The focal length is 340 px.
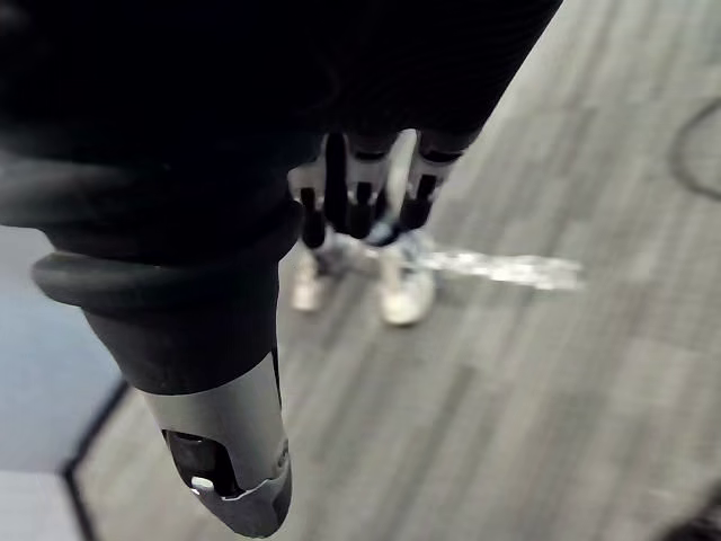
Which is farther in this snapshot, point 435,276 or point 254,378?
point 435,276

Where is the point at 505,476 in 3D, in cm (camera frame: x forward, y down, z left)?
(52.0, 29.7, -23.5)

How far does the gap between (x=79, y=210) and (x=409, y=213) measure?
0.135 meters

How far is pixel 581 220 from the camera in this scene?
24.97 inches

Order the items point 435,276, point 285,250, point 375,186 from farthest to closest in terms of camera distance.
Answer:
point 435,276
point 375,186
point 285,250

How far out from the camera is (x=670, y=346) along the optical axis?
478 millimetres

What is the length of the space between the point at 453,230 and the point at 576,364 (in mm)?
375

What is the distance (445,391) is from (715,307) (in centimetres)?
41.0

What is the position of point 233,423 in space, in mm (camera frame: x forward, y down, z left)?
(71, 29, 25)

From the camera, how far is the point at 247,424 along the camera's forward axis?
73mm

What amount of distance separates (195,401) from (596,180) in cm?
79.8

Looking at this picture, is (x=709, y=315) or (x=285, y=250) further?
(x=709, y=315)

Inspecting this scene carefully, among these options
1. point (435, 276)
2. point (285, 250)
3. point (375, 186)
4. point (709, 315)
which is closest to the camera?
point (285, 250)

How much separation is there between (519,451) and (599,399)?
0.459 feet

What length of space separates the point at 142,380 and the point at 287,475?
0.167 feet

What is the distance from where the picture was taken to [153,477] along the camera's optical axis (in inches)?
39.75

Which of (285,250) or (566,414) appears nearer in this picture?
(285,250)

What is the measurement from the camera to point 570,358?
54.5 centimetres

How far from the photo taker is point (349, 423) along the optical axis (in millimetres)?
718

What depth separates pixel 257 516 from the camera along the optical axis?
0.277ft

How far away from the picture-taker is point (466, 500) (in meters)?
0.535

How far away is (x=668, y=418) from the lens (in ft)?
1.465

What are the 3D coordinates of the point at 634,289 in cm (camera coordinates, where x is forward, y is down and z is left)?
(53.6, 1.1, -44.8)
